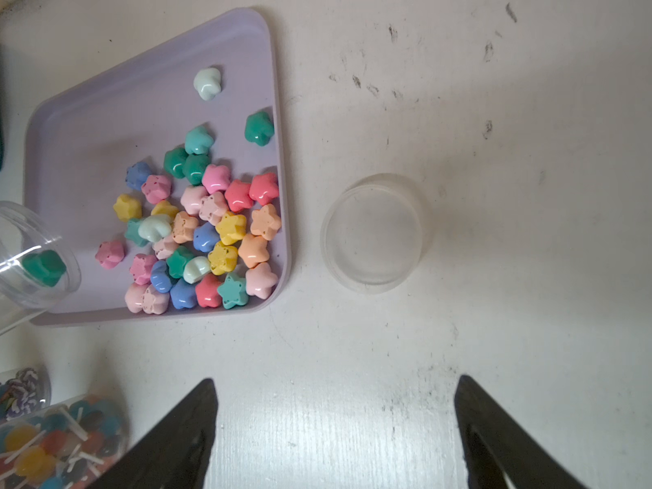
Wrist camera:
The depth of the tray at <70, 139> is 299 millimeters.
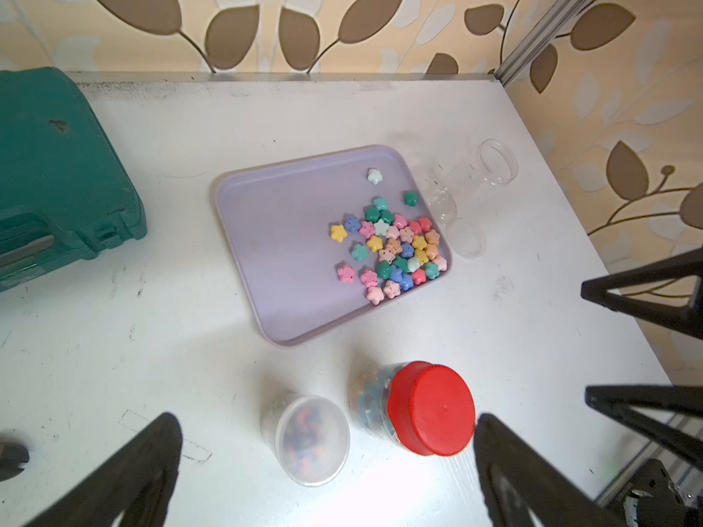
The depth of point <198, 361> is 298 millimeters.
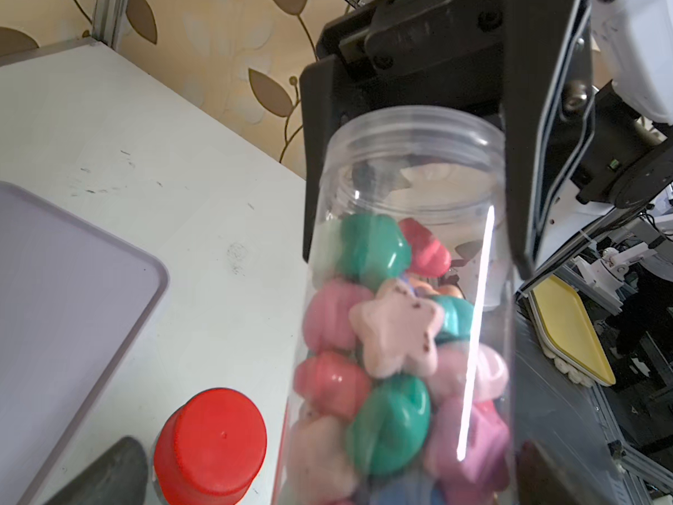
The depth of point <45, 1> is 573 millimeters.
